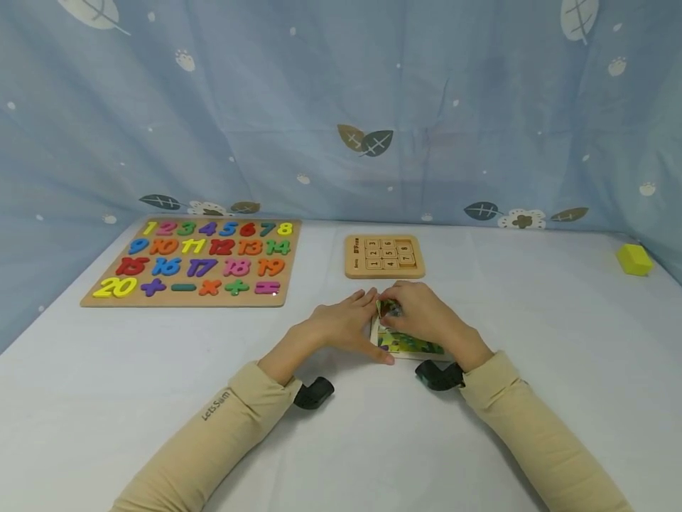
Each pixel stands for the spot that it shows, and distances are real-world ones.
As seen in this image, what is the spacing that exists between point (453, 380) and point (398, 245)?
29.0 cm

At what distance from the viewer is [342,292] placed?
0.518 m

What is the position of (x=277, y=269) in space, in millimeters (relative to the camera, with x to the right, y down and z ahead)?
(-105, 24, 559)

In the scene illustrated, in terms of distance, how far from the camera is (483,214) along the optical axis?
2.071 ft

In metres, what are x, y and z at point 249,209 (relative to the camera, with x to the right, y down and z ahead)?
(-0.177, -0.101, 0.658)

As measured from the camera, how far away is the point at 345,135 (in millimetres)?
527

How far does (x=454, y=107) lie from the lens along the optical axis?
48.6cm

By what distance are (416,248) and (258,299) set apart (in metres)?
0.286

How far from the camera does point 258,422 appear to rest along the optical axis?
12.73 inches

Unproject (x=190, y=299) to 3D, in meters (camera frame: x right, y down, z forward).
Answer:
(-0.226, 0.072, 0.516)

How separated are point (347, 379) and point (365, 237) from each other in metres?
0.296

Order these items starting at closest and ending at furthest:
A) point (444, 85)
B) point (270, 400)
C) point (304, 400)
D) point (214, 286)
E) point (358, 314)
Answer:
point (270, 400) → point (304, 400) → point (358, 314) → point (444, 85) → point (214, 286)

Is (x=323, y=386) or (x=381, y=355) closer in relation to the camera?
(x=323, y=386)

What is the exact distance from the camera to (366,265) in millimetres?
556

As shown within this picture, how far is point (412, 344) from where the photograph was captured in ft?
1.440

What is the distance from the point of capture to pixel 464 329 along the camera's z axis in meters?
0.373

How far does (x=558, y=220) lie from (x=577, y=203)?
0.147ft

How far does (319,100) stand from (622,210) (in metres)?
0.585

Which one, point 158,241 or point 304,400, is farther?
point 158,241

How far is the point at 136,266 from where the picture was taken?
0.570m

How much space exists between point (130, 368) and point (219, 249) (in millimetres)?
243

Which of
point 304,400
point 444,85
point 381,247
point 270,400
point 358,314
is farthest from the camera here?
point 381,247

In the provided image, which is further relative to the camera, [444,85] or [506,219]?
[506,219]
